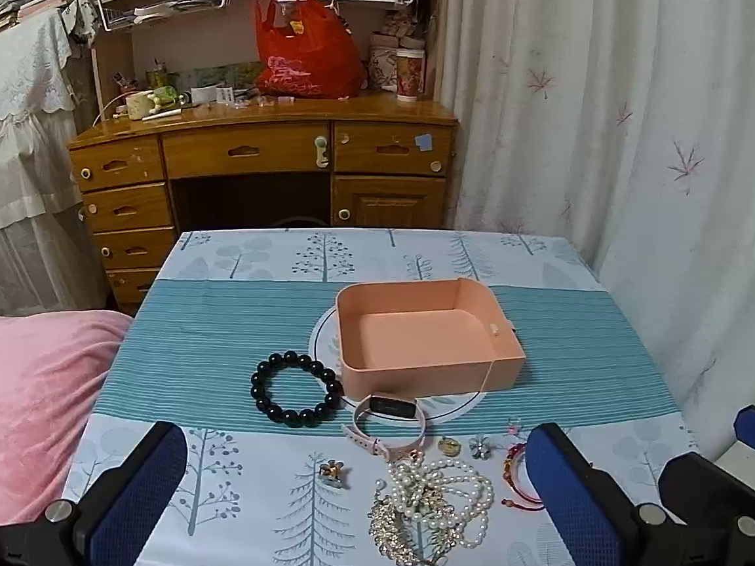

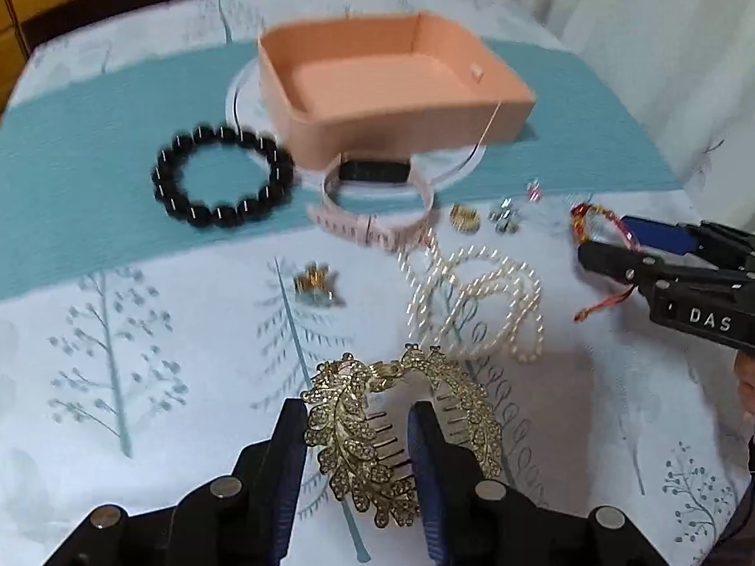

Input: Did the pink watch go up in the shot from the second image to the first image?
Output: no
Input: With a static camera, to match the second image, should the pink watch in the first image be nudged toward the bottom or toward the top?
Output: toward the top
